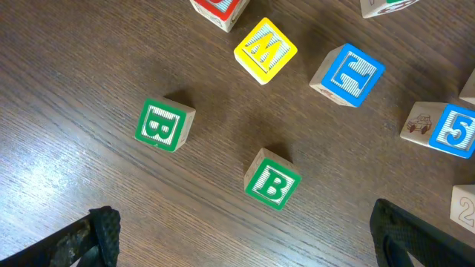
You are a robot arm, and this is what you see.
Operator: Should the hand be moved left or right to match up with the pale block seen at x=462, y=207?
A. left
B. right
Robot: B.
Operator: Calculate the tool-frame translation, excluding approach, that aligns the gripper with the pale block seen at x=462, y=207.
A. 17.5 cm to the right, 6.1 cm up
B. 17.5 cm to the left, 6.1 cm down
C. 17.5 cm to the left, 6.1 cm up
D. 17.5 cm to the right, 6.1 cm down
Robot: D.
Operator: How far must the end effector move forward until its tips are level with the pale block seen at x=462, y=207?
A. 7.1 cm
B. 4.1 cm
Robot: A.
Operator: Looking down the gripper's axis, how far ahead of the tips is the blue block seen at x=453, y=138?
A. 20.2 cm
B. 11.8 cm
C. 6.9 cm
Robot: C.
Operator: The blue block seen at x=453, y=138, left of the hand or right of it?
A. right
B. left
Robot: A.
